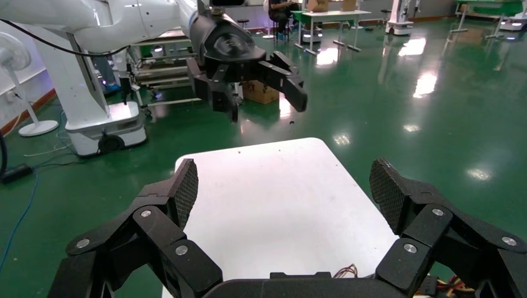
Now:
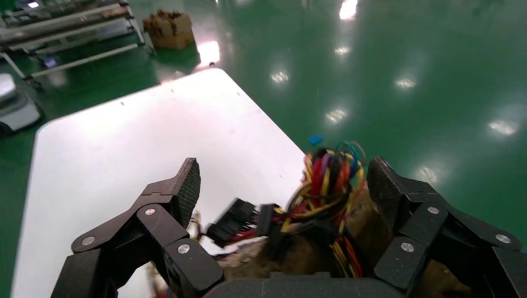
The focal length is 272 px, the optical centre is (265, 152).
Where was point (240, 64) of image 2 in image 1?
[317, 127]
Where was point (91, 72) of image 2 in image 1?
[188, 110]
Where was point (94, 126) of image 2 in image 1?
[218, 167]
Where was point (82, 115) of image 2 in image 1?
[209, 155]
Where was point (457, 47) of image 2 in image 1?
out of view
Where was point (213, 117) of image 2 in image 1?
[314, 181]
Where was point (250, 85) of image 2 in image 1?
hidden
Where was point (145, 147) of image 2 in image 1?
[258, 194]
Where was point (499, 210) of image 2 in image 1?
out of view
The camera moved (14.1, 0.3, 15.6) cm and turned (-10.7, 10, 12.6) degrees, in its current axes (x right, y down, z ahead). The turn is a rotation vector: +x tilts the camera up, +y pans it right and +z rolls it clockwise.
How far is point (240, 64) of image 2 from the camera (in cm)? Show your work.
Match in image 1: (317, 127)
Lens distortion: small
Corrected for the turn = (317, 127) rotated by (10.7, -10, -12.6) degrees = (258, 69)
Parallax in x = 258 - 240 = 18 px
Pixels from centre = 258 - 265 = -7 px
Depth = (focal length * move right - pixels from centre * move ahead) / parallax = (272 * 14.1 - (-7) * 15.6) / 18 = (3835.2 - (-109.2)) / 18 = 3944.4 / 18 = 219.1 cm
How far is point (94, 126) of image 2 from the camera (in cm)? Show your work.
Match in image 1: (218, 167)
Lens distortion: small
Corrected for the turn = (218, 167) rotated by (10.7, -10, -12.6) degrees = (166, 132)
Parallax in x = 166 - 94 = 72 px
Pixels from centre = 166 - 265 = -99 px
Depth = (focal length * move right - pixels from centre * move ahead) / parallax = (272 * 14.1 - (-99) * 15.6) / 72 = (3835.2 - (-1544.4)) / 72 = 5379.6 / 72 = 74.7 cm
